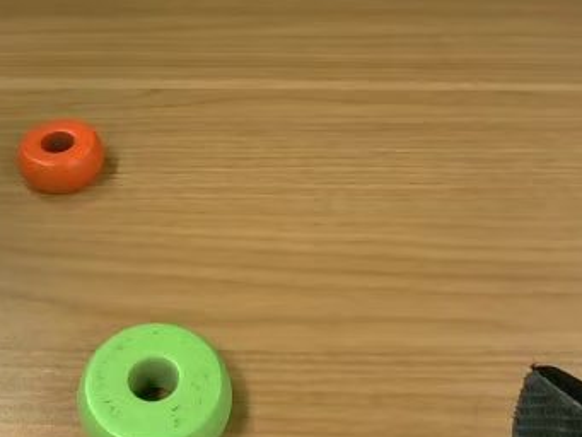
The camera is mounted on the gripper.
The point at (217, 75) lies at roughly 409 mm from the camera.
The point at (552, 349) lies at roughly 282 mm from the camera.
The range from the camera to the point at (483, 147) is 377 mm.
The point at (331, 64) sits 429 mm from the camera.
